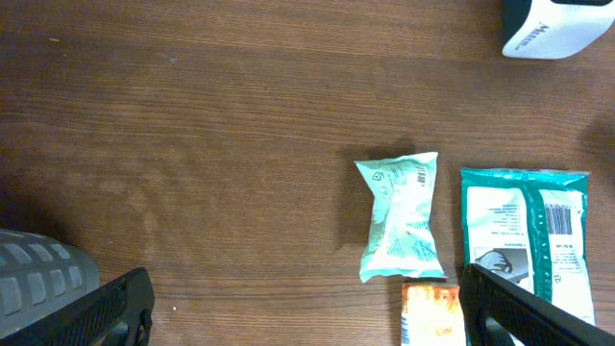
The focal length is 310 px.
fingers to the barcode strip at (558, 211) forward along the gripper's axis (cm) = 20.3
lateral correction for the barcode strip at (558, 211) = right
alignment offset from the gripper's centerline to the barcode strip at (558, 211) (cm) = 26.3 to the right, 10.6 down
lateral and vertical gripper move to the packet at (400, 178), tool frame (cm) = 8.7 to the right, 6.1 down
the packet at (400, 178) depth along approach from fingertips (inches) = 7.5
